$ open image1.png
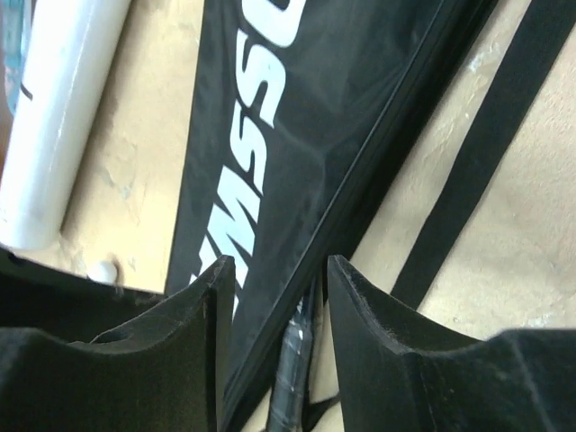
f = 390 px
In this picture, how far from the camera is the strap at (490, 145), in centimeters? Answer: 18.4 cm, roughly.
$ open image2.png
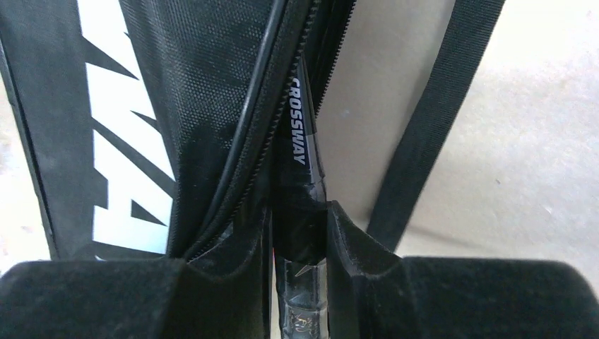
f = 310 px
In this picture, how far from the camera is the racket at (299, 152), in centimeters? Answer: 11.5 cm.
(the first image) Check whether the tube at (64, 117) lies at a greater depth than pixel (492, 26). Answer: yes
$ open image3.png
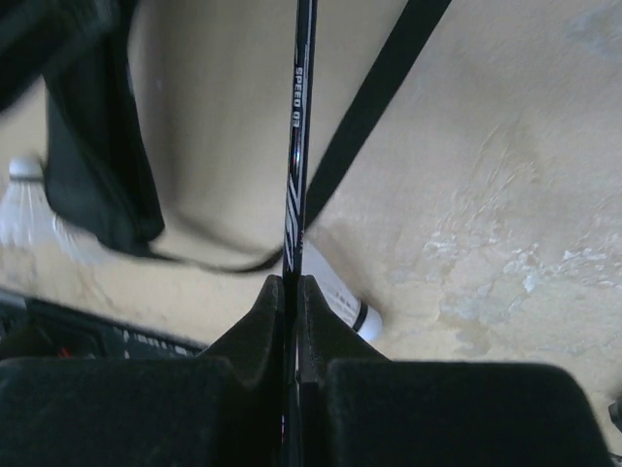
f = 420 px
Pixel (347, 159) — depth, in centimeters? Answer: 26.8 cm, roughly.
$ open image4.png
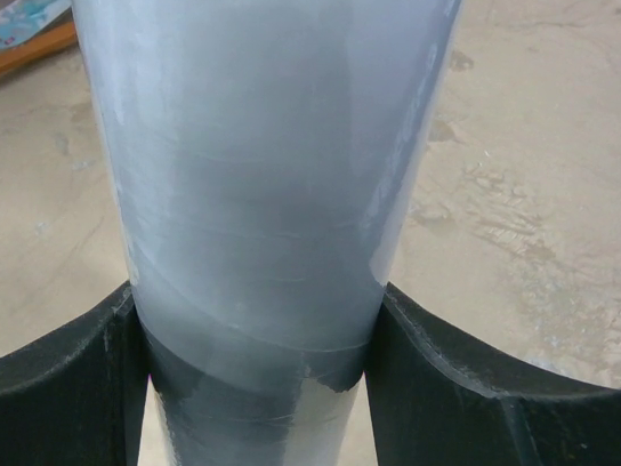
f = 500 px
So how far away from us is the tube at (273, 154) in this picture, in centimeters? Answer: The tube at (273, 154) sits about 7.0 cm away.
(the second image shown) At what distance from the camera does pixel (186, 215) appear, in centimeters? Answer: Maybe 11.0 cm.
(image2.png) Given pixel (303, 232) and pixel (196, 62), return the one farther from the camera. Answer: Pixel (303, 232) is more distant.
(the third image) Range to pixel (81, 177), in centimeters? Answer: Its depth is about 24.5 cm.
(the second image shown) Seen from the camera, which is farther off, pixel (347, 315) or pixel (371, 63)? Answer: The more distant is pixel (371, 63).
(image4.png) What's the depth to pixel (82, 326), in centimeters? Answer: That's 9.7 cm.
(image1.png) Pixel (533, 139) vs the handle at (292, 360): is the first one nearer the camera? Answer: yes
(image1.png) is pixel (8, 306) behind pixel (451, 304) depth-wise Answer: no
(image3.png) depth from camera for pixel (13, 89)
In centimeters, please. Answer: I'd estimate 15.4 cm.
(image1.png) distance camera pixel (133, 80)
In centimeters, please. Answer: 34.9 cm, roughly.
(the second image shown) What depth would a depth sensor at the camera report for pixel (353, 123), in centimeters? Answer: Looks like 15.3 cm.
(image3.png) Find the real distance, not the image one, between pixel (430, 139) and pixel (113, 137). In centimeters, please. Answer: Estimated: 18.0 cm.
